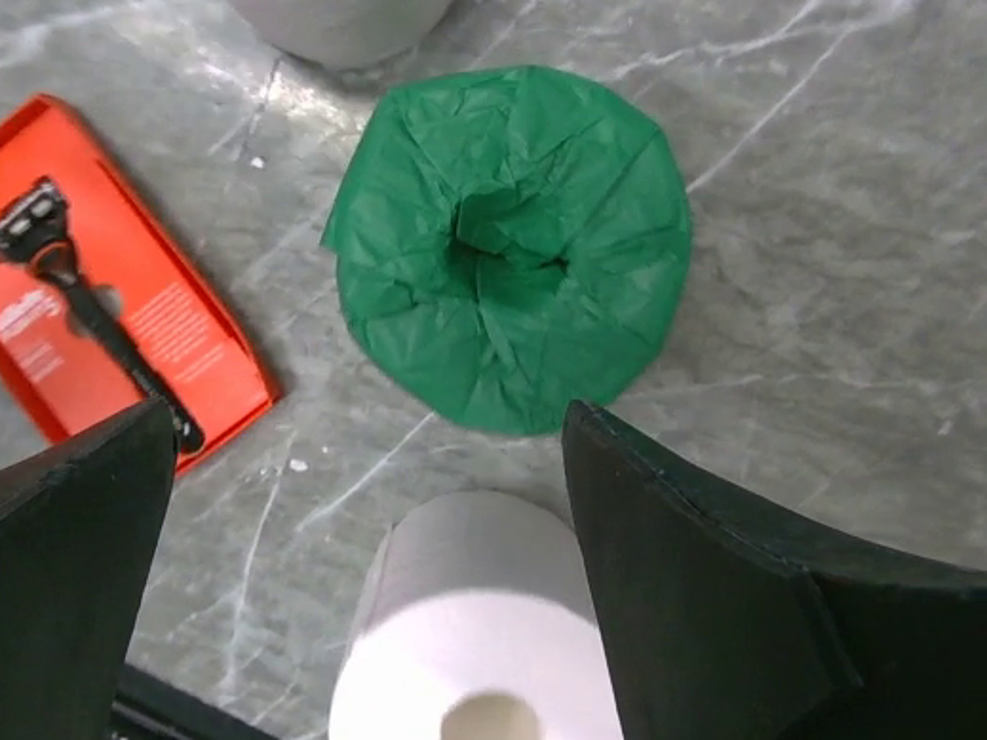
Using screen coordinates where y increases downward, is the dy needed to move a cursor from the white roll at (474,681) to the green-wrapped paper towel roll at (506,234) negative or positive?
negative
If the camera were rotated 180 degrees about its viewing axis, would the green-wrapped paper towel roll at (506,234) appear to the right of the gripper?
no
